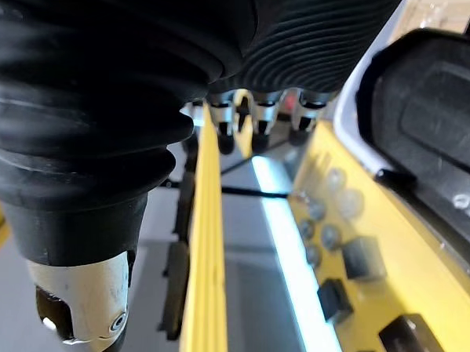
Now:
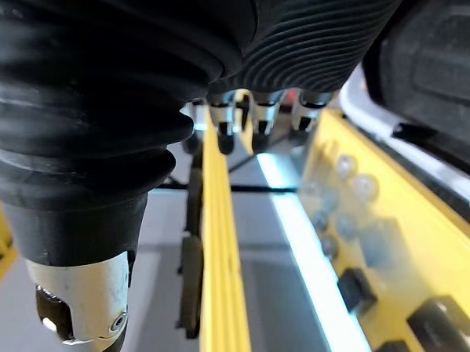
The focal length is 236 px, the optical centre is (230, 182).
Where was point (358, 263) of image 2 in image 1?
[338, 275]
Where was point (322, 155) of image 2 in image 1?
[314, 165]
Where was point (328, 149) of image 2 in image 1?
[320, 160]
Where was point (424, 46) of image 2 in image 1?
[414, 94]
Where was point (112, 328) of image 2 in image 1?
on the gripper
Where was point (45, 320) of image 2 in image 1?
on the gripper
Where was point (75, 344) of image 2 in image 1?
on the gripper
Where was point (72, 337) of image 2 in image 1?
on the gripper
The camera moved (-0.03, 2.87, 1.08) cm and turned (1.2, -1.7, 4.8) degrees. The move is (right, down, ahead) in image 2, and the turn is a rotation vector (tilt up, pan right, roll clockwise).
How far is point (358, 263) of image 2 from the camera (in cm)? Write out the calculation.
Match in image 1: (338, 275)
Lens distortion: small
With the camera's turn undone = (338, 275) rotated by (-1.2, 1.7, -4.8) degrees = (355, 272)
Disparity in y = 272 - 263 = 9 px, too small to triangulate
Estimated depth: about 68.8 cm
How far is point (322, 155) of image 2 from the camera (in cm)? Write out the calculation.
Match in image 1: (314, 165)
Lens distortion: small
With the camera's turn undone = (314, 165) rotated by (-1.2, 1.7, -4.8) degrees = (320, 162)
Disparity in y = 162 - 155 = 7 px, too small to triangulate
Estimated depth: about 89.1 cm
